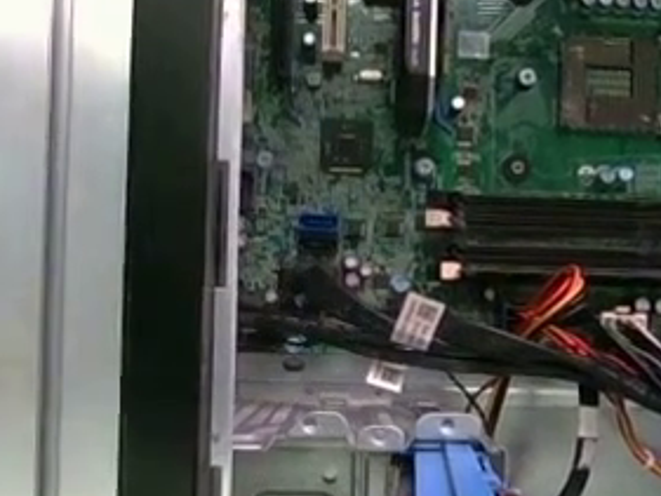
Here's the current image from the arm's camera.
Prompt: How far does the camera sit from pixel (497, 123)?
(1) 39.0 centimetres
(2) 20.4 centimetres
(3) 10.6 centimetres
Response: (1)

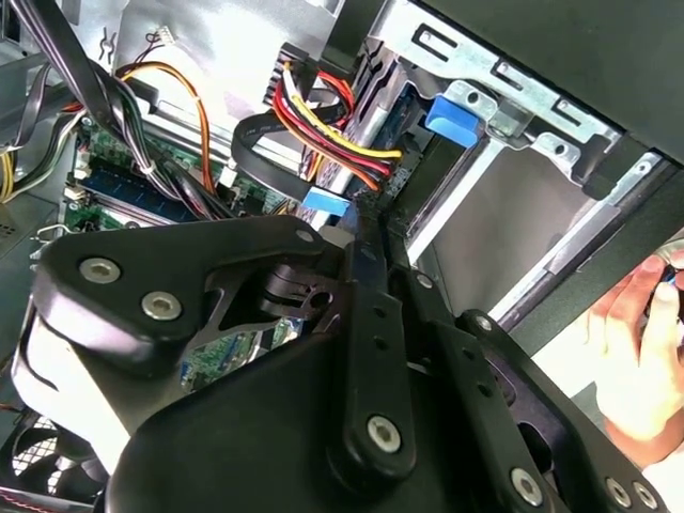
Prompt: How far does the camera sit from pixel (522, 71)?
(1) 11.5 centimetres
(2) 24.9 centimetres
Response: (1)

